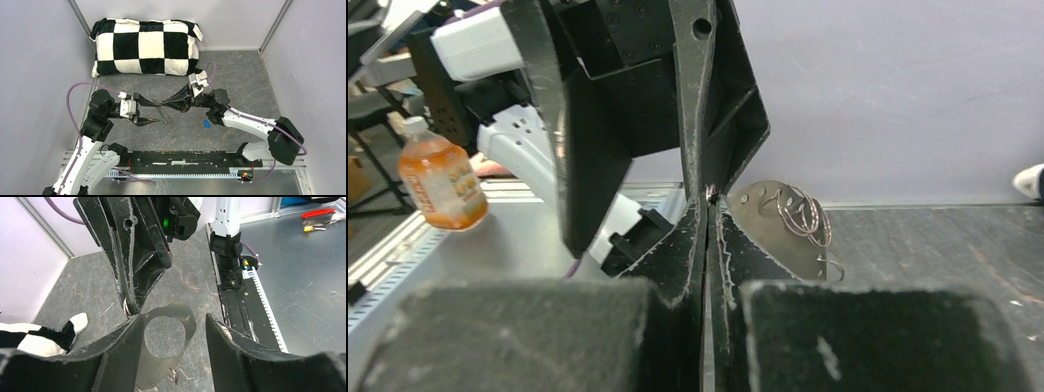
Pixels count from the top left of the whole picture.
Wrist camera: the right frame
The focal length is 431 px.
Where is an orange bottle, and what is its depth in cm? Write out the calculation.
Pixel: (443, 178)
Opposite edges: (409, 118), (466, 230)
Size in pixels = sqrt((466 - 409)^2 + (230 - 118)^2) = 126 px
Actual size ≈ 20.5 cm
Depth = focal length * actual size / size in pixels = 431 * 20.5 / 126 = 70.1 cm
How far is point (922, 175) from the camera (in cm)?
72.6
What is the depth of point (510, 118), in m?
0.46
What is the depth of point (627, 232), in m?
0.46
